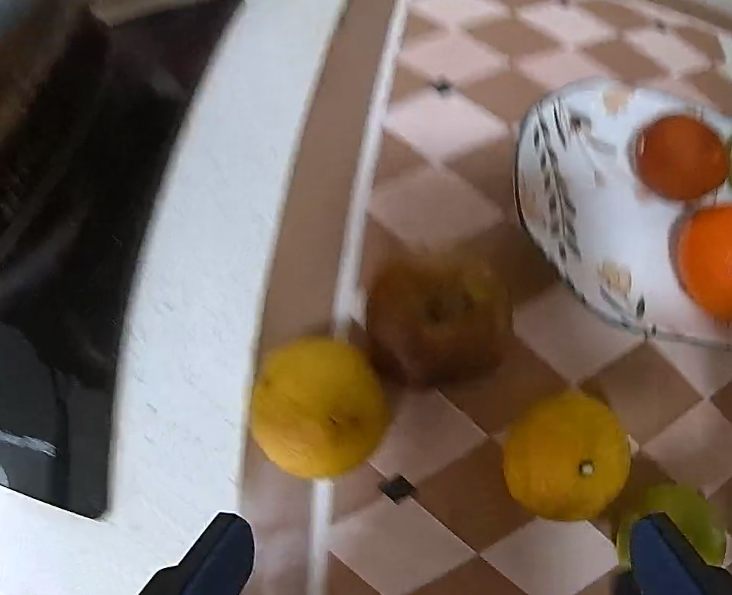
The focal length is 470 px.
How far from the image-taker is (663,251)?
23.1cm

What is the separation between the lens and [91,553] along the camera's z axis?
23.3 centimetres

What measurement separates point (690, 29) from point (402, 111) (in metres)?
0.273

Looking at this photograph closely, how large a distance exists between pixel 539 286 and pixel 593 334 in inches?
1.53

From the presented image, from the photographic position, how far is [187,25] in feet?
1.112

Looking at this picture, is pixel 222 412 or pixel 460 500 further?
pixel 222 412

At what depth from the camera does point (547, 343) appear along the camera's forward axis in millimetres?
232

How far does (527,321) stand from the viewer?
23.7 centimetres

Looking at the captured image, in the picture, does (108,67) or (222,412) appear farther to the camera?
(108,67)

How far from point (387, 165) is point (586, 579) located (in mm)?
258

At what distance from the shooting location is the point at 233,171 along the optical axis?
28.6 cm

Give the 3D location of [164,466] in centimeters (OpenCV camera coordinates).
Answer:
(-11.9, 9.1, 24.1)

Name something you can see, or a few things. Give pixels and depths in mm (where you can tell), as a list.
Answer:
- black stove (51, 358): 267 mm
- green apple (693, 512): 161 mm
- floral glass plate (558, 181)
- brown fruit (440, 316): 186 mm

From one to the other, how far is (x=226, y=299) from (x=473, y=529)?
18.3 centimetres

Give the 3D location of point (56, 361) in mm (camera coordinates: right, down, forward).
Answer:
(-209, 31, 266)

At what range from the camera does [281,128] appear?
0.290 meters

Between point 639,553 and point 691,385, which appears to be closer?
point 639,553

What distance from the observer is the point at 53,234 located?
0.928 ft
